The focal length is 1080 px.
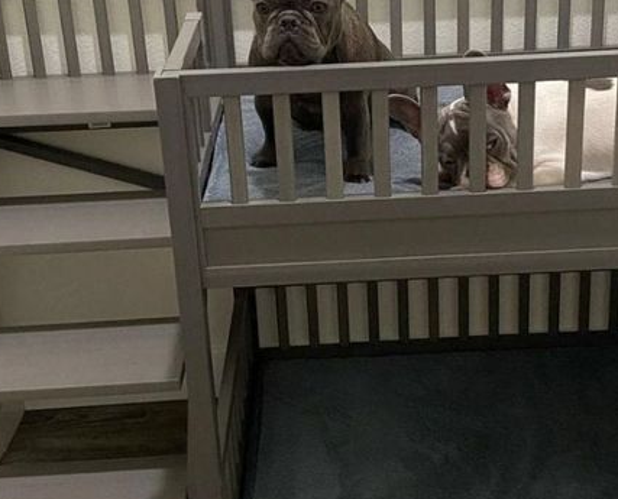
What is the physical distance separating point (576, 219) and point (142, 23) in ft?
3.78

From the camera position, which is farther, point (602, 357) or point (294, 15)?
point (602, 357)

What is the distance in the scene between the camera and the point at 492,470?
221 cm

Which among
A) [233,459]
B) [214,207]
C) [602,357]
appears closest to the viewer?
[214,207]

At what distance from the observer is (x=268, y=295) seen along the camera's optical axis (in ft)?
8.61

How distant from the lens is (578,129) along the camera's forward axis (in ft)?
5.14

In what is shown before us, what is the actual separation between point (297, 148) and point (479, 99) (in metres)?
0.53

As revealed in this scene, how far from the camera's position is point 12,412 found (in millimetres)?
2653

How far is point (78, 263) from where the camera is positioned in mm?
2587

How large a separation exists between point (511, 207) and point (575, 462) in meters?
0.84

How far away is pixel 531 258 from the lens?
5.37ft

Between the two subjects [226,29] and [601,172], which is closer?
[601,172]

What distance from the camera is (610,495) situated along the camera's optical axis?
6.87 feet

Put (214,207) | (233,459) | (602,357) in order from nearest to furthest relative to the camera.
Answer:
(214,207), (233,459), (602,357)

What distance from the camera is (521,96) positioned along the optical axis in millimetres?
1555

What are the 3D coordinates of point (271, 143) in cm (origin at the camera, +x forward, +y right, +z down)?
(189, -6, -18)

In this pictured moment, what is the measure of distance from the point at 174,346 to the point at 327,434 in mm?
488

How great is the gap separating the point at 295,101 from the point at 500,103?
38 centimetres

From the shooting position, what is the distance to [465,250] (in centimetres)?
163

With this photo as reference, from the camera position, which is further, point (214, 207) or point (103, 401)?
point (103, 401)

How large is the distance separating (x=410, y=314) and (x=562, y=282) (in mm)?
379

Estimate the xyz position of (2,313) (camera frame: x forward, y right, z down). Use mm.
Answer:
(2600, -727, 152)

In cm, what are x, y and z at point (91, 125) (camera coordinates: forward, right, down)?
(220, -43, -25)
